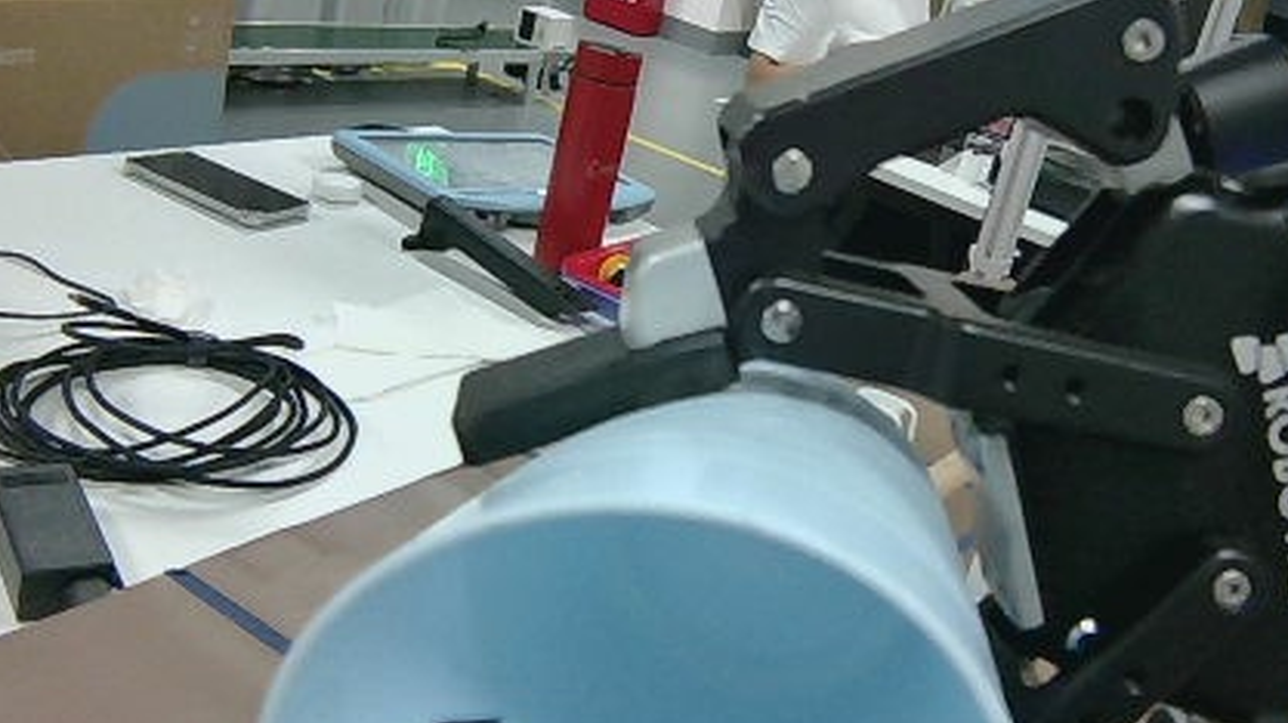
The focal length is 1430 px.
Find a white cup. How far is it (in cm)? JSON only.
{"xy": [705, 613], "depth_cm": 21.7}
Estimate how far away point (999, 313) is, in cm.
19.7
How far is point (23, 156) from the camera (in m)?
2.860
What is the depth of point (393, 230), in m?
1.363
